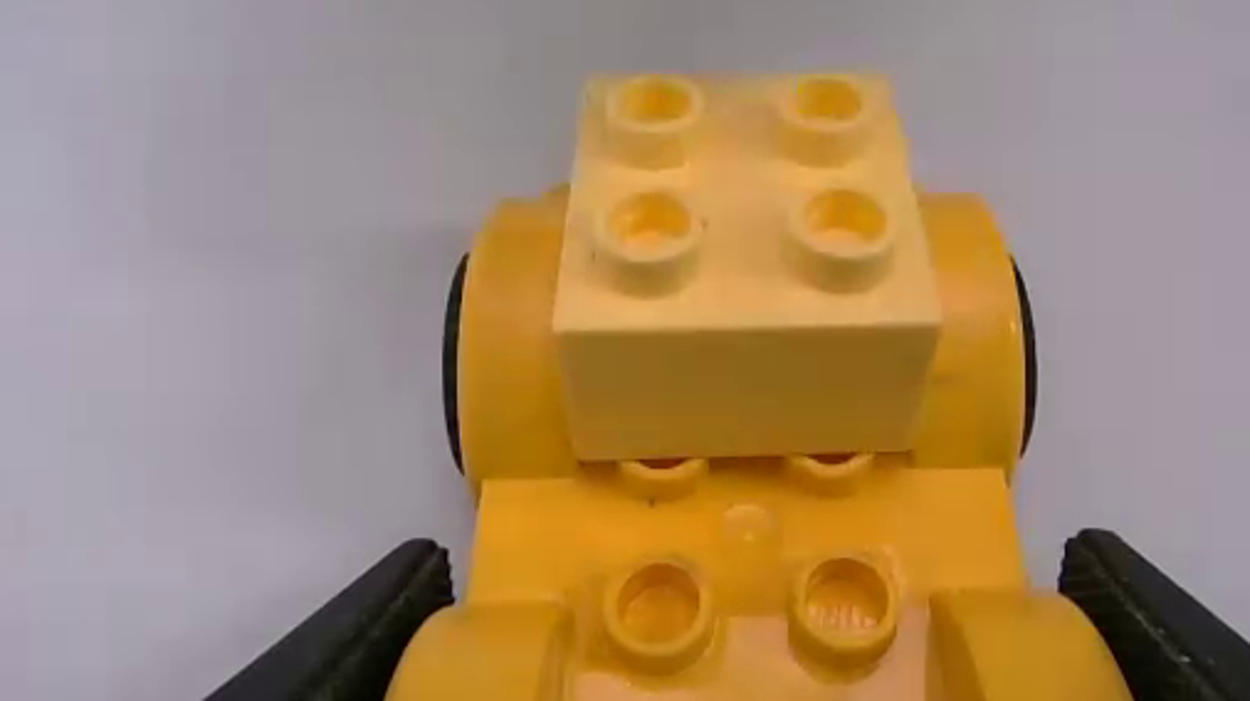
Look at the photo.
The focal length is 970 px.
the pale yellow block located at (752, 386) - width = 3.3 cm
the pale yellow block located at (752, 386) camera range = 8.5 cm
